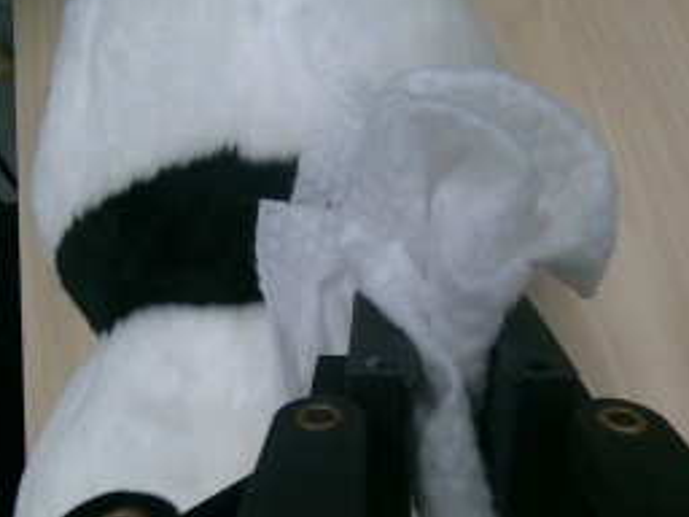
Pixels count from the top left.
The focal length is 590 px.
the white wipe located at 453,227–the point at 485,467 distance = 0.035m
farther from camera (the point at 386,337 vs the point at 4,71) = the point at 4,71
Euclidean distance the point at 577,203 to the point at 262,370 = 0.060m
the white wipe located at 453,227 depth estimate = 0.085m
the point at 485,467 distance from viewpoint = 0.083m
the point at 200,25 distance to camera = 0.137m
